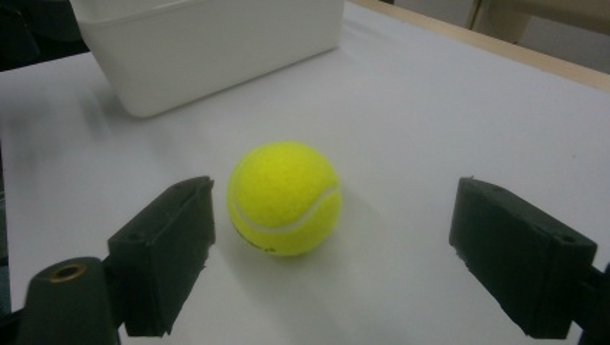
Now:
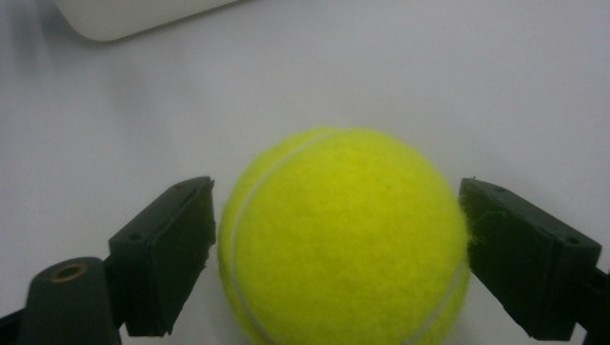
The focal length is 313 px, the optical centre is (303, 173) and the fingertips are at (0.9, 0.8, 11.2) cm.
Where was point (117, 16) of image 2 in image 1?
[156, 102]
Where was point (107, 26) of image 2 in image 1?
[148, 107]
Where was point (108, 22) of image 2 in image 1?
[150, 105]
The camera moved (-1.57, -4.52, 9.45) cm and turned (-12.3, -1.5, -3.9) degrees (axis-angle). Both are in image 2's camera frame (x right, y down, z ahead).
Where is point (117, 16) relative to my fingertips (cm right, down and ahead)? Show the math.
In image 1: (156, 102)
Lens distortion: small
Without the rotation = (156, 102) rotated by (12.3, 1.5, 3.9) degrees = (163, 17)
Parallax in x = 163 - 117 = 46 px
Pixels from centre = 163 - 303 = -140 px
Depth = (focal length · move right - pixels from centre · move ahead) / parallax = (313 · (-1.57) - (-140) · 9.45) / 46 = (-491.41 - (-1323)) / 46 = 831.59 / 46 = 18.1 cm
Right of the camera = (x - centre x) · depth / focal length = (117 - 303) · 18.1 / 313 = -10.8 cm
Down from the camera = (y - centre y) · depth / focal length = (16 - 173) · 18.1 / 313 = -9.1 cm
From the fingertips = (right, down, depth) - fingertips = (-10.8, -9.1, 18.1) - (0.9, 0.8, 11.2) = (-11.7, -9.9, 6.9) cm
Between the fingers? no
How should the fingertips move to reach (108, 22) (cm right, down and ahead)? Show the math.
In image 1: (150, 105)
Lens distortion: small
Without the rotation = (150, 105) rotated by (12.3, 1.5, 3.9) degrees = (156, 20)
Parallax in x = 156 - 108 = 48 px
Pixels from centre = 156 - 303 = -147 px
Depth = (focal length · move right - pixels from centre · move ahead) / parallax = (313 · (-1.57) - (-147) · 9.45) / 48 = (-491.41 - (-1389.15)) / 48 = 897.74 / 48 = 18.7 cm
Right of the camera ≈ -11.8 cm
Down from the camera ≈ -9.1 cm
From the fingertips = (right, down, depth) - fingertips = (-11.8, -9.1, 18.7) - (0.9, 0.8, 11.2) = (-12.7, -9.9, 7.5) cm
Between the fingers? no
